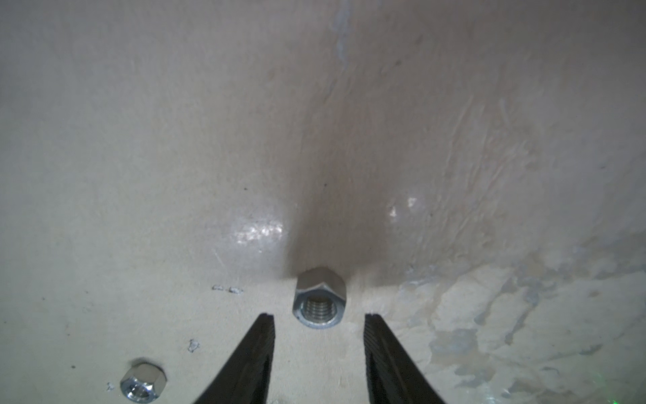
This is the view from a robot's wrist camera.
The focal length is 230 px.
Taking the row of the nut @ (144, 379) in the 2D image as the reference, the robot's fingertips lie above it.
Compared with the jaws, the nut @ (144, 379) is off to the left.
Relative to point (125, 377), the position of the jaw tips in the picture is higher.
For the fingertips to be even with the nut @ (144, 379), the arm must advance 0.017 m.
